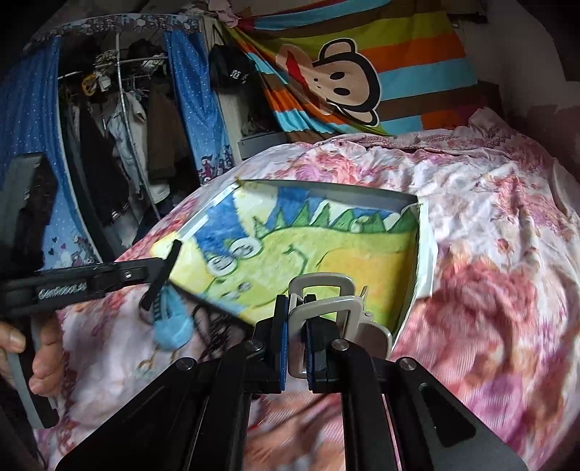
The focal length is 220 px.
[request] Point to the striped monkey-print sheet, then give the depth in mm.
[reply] <363, 80>, 1118 millimeters
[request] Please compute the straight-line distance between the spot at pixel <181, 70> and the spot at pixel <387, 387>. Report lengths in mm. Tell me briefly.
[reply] About 1425 millimeters, straight-line.
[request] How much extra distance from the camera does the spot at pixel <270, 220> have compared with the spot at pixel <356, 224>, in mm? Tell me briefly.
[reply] About 56 millimeters further away.
